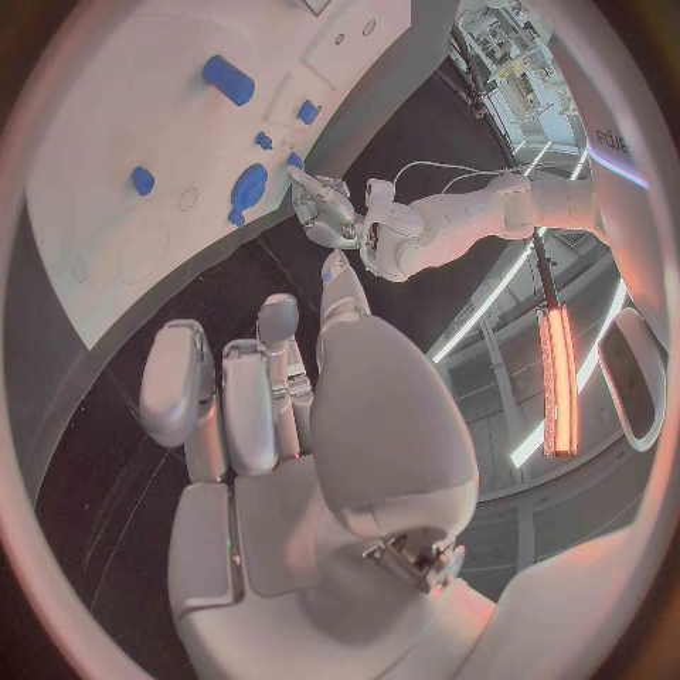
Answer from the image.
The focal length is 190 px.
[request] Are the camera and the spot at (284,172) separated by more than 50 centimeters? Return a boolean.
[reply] False
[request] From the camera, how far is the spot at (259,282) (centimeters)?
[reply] The spot at (259,282) sits 78.2 centimeters from the camera.
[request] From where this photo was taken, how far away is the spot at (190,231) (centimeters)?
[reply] The spot at (190,231) lies at roughly 17.8 centimeters from the camera.
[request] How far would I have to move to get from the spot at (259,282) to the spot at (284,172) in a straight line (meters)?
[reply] The distance from the spot at (259,282) to the spot at (284,172) is 0.553 meters.
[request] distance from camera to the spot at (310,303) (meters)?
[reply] In this image, the depth of the spot at (310,303) is roughly 0.911 meters.
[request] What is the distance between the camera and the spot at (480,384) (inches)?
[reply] The spot at (480,384) appears at a camera distance of 92.2 inches.
